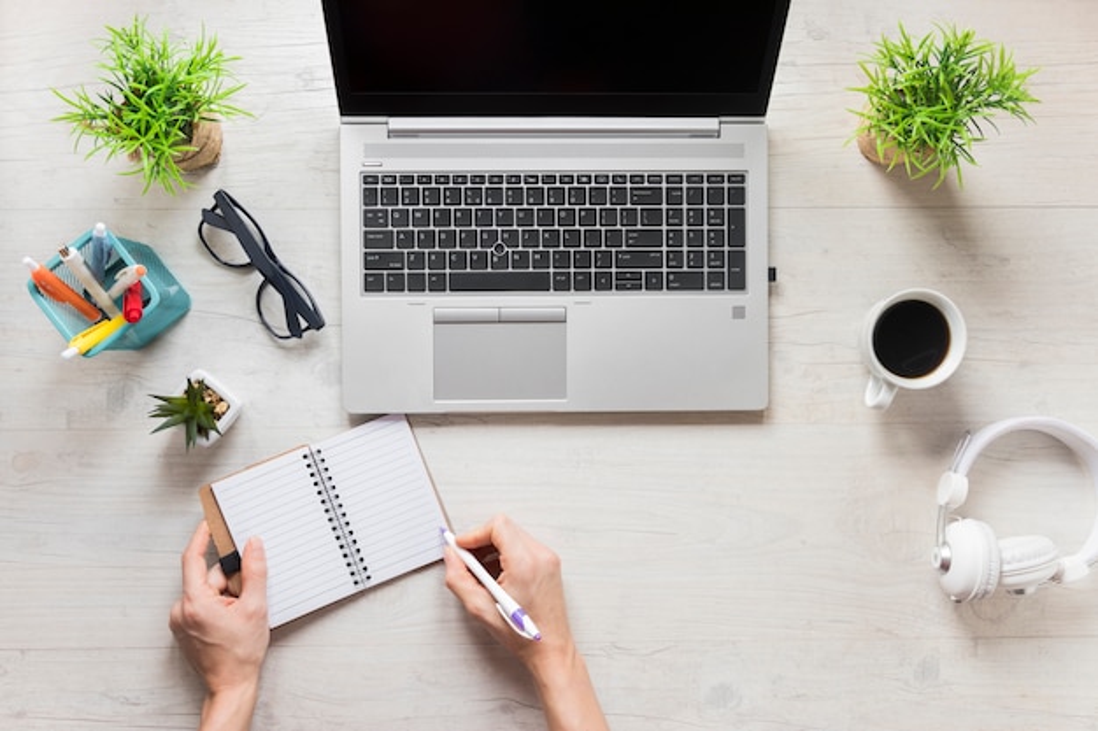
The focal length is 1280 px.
The spiral notebook seen at (330, 516) has a depth from the camera of 43 inches.
The camera's distance to the eyeglasses comes out to 42 inches.
The vector from the spiral notebook seen at (330, 516) to the pen holder seen at (153, 297) has a length of 9 inches.
The 3D distance between the notebook page seen at (286, 533) and the eyeglasses seen at (263, 263) comes to 9 inches.
